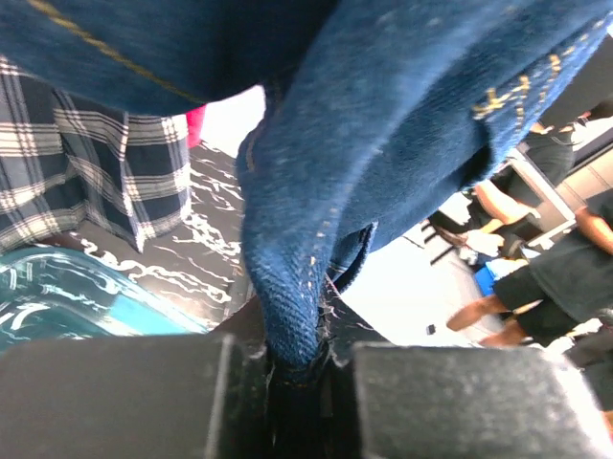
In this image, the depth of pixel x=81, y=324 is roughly 476 millimeters.
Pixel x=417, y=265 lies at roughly 1141 millimeters from the camera.
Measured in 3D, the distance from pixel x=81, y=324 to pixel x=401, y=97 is 528 millimeters.
